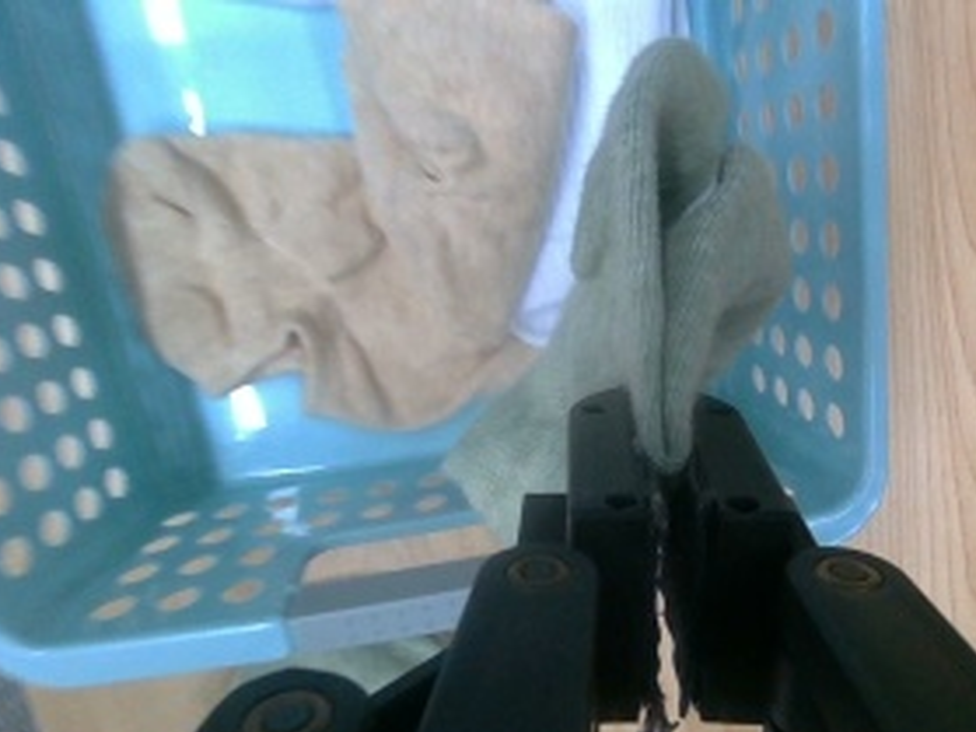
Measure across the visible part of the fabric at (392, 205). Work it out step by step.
Real span ≈ 12.0 cm
Edges: (113, 171), (543, 224)
Span in the image = √((543 − 113)² + (224 − 171)²) = 433 px
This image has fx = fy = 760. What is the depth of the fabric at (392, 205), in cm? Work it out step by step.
Distance = focal length × real span ÷ span in the image = 760 × 12.0 ÷ 433 = 21.1 cm
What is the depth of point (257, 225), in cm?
21.9
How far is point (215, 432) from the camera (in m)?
0.238
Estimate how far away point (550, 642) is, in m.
0.063
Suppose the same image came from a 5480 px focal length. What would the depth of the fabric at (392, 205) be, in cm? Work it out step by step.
Distance = focal length × real span ÷ span in the image = 5480 × 12.0 ÷ 433 = 151.9 cm
